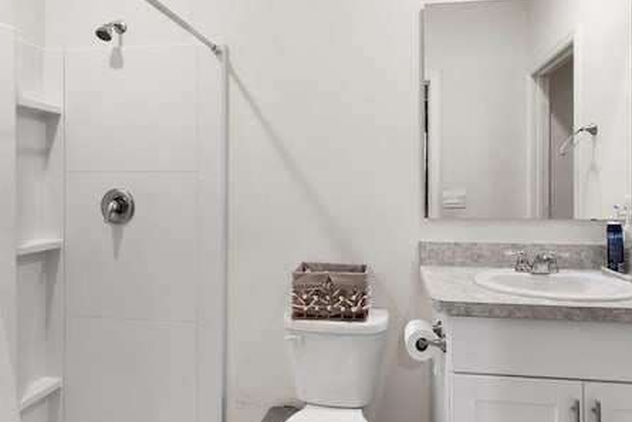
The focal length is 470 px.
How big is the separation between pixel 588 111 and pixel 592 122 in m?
0.05

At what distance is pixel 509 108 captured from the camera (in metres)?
1.80

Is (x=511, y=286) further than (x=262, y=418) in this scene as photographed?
No

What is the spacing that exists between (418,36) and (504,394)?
1.35 m

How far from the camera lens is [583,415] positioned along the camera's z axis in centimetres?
125

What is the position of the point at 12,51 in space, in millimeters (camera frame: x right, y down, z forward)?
(-1134, -597, 1747)

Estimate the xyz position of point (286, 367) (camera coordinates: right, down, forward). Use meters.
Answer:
(-0.12, 0.66, 2.00)

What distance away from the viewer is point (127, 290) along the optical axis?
2045 millimetres

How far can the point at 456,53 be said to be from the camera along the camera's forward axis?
1.82 metres

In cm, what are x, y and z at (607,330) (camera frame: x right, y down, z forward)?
(78, 32, 125)

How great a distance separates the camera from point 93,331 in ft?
6.80

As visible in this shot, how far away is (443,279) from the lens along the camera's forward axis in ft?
5.31

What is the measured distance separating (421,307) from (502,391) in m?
0.63

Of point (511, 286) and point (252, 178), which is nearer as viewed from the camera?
point (511, 286)

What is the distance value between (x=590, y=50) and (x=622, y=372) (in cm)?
119

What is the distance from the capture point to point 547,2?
1.76 meters

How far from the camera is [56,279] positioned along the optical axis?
6.81ft

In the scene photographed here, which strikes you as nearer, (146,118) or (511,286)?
(511,286)

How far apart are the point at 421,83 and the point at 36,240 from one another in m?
1.73

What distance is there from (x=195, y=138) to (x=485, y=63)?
122 cm

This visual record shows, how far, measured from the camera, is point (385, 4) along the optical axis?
1874 mm
